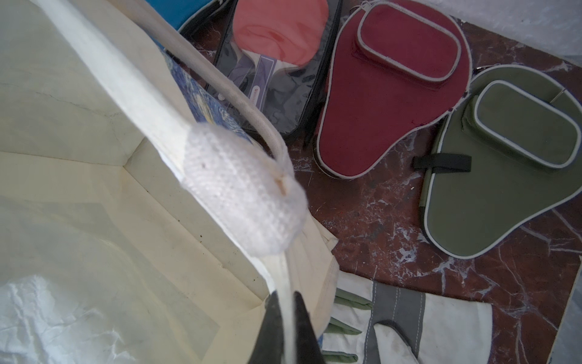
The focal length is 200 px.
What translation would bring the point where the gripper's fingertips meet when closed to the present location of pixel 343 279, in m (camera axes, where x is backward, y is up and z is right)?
(-0.201, -0.080, 0.086)

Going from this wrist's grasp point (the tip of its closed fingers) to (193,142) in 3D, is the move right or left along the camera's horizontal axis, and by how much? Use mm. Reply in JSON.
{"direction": "left", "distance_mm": 29}

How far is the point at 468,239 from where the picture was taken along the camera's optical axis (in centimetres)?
28.2

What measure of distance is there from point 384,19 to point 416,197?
247 mm

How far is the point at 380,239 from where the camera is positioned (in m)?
0.309

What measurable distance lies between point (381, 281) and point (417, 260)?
0.203ft

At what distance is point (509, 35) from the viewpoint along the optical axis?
337 millimetres

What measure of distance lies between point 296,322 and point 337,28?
0.381 metres

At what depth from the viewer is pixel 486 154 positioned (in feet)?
0.965

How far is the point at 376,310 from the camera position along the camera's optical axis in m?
0.290

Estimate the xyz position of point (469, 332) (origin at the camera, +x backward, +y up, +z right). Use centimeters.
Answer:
(-28.1, -19.1, 25.5)

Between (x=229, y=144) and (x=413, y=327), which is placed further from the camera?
(x=413, y=327)

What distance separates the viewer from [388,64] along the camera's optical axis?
0.948 feet

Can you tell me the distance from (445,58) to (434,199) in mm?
184

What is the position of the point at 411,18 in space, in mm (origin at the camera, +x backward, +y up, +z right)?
(-295, 222, 184)

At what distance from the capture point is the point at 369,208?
31.5 cm

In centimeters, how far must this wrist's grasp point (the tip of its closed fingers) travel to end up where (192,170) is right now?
6.9

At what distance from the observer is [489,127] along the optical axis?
0.291 metres

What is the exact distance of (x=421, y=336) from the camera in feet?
0.936

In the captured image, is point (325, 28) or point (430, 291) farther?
point (325, 28)

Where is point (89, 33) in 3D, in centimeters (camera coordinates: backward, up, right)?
(-6.5, 4.5, -6.2)

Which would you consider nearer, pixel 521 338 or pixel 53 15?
pixel 53 15

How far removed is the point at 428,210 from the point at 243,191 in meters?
0.320

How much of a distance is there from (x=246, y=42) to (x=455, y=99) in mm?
318

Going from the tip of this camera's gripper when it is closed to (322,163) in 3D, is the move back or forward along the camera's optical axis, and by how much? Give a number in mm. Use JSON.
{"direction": "forward", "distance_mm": 197}
